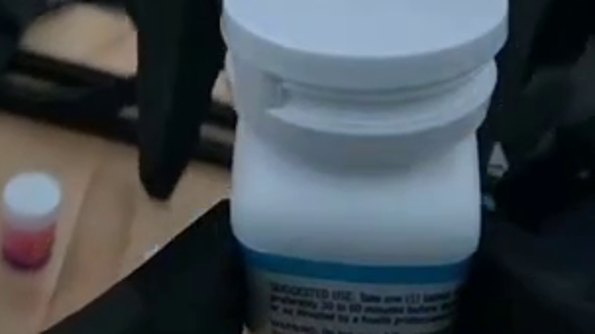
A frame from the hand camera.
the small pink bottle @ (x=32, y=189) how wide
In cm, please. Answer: About 3.5 cm.
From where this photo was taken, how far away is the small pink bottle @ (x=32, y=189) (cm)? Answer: About 44.3 cm.
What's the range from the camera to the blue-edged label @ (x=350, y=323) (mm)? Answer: About 90 mm.
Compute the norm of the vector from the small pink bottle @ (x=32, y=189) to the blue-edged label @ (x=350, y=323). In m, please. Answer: About 0.400 m.
